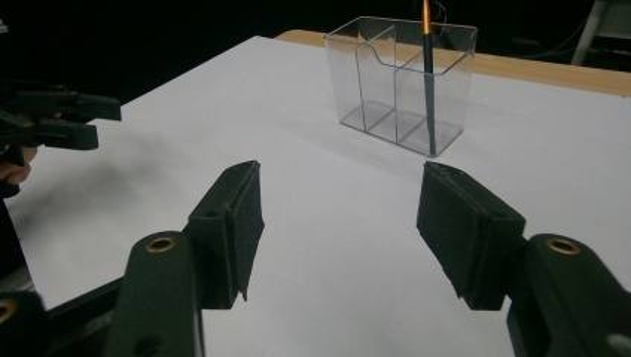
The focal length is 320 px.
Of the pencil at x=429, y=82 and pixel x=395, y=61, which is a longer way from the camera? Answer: Pixel x=395, y=61
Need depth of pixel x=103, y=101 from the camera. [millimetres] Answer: Around 336 millimetres
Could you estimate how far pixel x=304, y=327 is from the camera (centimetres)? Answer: Around 21.6 centimetres
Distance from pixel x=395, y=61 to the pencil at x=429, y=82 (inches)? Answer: Around 3.5 inches
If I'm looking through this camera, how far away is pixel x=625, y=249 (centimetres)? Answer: Around 21.3 centimetres
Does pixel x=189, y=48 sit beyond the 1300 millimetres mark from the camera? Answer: No
